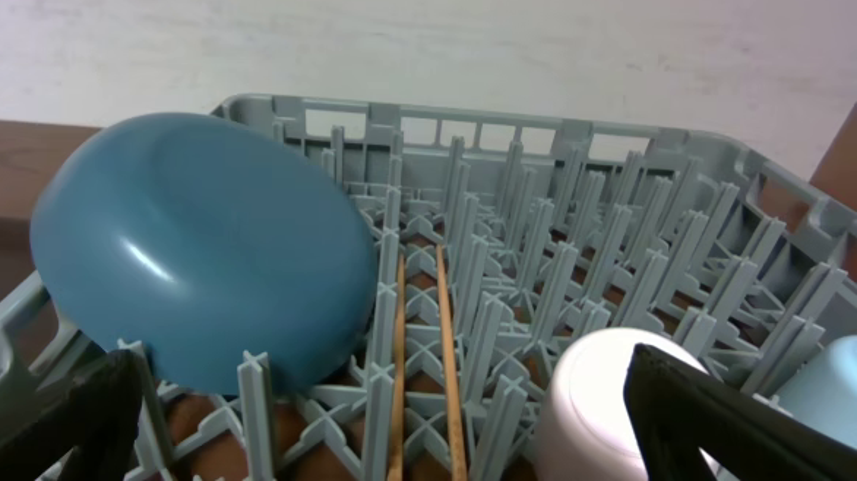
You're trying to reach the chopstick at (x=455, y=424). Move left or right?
Right
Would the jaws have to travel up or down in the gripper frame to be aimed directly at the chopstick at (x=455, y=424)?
Down
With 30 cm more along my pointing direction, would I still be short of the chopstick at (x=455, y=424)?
No
